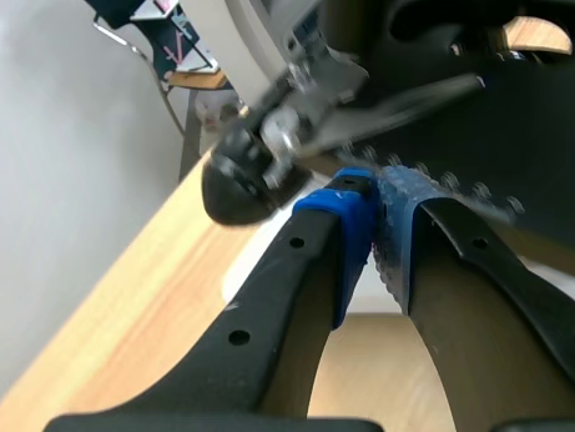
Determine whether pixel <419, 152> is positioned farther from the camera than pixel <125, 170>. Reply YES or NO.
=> NO
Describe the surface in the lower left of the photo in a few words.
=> A light wooden surface
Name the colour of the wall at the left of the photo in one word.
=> Grey
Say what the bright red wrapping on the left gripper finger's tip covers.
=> The wrapping on the left gripper finger's tip is blue, not red, and it covers the end of the finger.
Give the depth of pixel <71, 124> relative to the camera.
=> 128.5 centimetres
